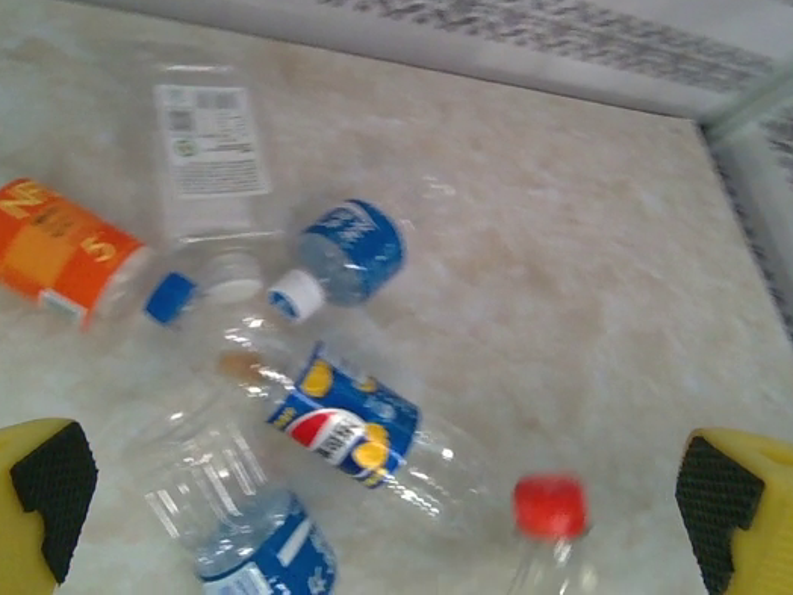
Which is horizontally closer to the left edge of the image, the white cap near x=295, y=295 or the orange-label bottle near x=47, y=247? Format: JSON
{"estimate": "the orange-label bottle"}

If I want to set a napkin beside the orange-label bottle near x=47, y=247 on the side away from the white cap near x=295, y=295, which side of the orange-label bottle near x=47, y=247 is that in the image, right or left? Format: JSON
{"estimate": "left"}

